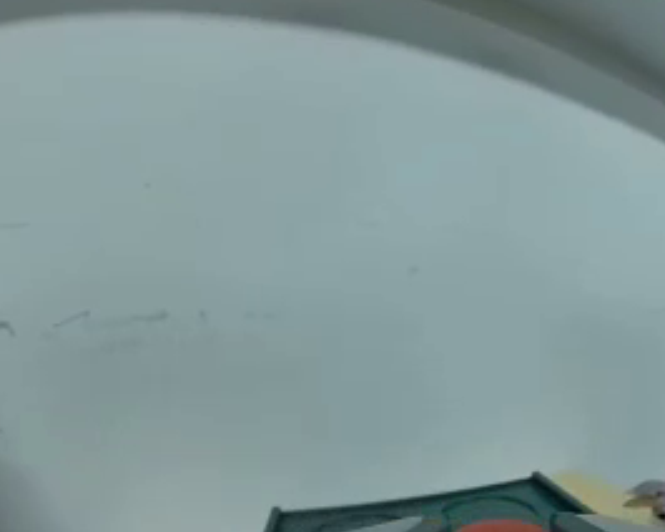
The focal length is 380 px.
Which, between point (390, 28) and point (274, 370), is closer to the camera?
point (274, 370)

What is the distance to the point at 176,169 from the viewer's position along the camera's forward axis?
0.418 meters

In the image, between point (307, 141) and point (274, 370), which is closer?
point (274, 370)

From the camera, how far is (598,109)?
52.0 centimetres

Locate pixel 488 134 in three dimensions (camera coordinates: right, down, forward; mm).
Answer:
(193, -183, 474)

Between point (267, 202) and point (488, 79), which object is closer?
point (267, 202)

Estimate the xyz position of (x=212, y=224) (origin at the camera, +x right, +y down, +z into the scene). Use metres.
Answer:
(-0.121, -0.042, 0.413)

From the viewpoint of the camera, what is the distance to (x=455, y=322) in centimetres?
42.7

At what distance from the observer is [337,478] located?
384 millimetres

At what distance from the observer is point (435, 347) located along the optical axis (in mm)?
419

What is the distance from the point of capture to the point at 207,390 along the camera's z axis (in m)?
0.386

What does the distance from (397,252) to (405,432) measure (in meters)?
0.205

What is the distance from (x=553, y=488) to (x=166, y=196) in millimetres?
463

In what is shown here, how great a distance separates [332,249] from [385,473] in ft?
0.825

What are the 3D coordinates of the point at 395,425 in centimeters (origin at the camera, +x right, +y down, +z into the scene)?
(6.0, 17.5, 40.0)

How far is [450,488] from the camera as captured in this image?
0.393m

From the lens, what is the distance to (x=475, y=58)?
491mm

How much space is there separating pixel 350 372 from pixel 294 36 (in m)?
0.394

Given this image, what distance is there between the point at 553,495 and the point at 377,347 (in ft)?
0.774

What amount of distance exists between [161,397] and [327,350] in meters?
0.171

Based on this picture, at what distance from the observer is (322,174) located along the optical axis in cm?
43.6
